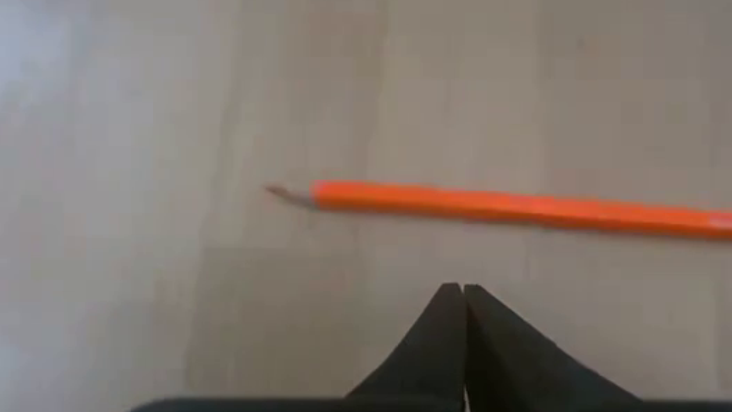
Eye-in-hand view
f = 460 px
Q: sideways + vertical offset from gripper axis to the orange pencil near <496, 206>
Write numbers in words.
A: right by one centimetre, up by two centimetres
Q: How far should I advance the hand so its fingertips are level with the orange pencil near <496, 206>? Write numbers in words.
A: two centimetres
